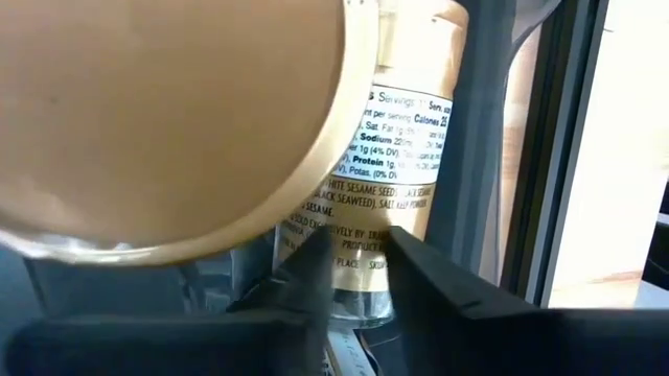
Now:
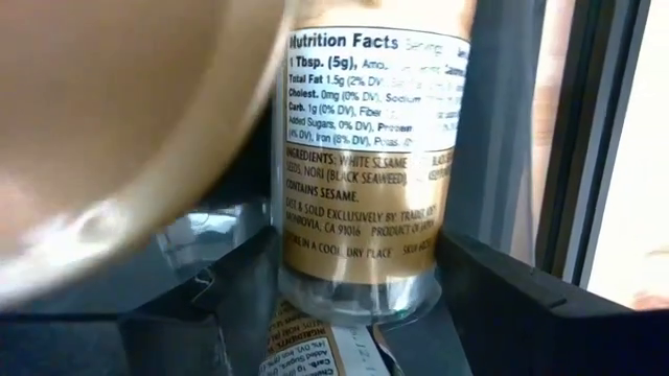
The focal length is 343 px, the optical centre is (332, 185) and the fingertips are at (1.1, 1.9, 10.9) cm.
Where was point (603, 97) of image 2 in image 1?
[559, 138]
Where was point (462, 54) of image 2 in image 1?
[444, 109]
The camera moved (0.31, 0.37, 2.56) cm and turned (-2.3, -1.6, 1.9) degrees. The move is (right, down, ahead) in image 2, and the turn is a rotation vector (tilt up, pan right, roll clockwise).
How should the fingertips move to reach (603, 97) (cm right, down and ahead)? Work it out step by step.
Match in image 1: (559, 138)
Lens distortion: small
Without the rotation = (559, 138) rotated by (2.3, 1.6, -1.9) degrees = (573, 115)
Shift in x = 573 - 603 = -30 px
Pixels from centre = 573 - 332 = 241 px
Depth = (focal length · move right - pixels from centre · move ahead) / shift = (343 · 0.31 - 241 · 2.56) / (-30) = (106.33 - 616.96) / (-30) = -510.63 / (-30) = 17.0 cm
Right of the camera ≈ 13.6 cm
Down from the camera ≈ -4.4 cm
From the fingertips = (right, down, depth) - fingertips = (13.6, -4.4, 17.0) - (1.1, 1.9, 10.9) = (12.5, -6.3, 6.1) cm
Would the fingertips close on that exact spot? no
